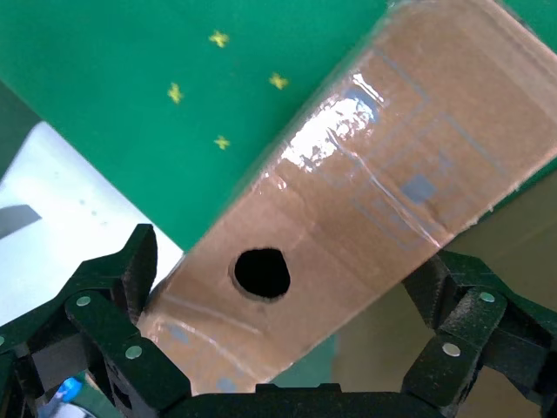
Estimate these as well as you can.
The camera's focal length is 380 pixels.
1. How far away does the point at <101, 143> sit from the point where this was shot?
Around 367 mm.
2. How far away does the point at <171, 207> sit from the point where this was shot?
Around 380 mm.
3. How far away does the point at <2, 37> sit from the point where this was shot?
Around 344 mm.
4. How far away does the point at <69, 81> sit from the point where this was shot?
Around 349 mm.
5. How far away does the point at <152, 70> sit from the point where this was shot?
Around 331 mm.
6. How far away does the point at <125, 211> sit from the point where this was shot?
Around 744 mm.
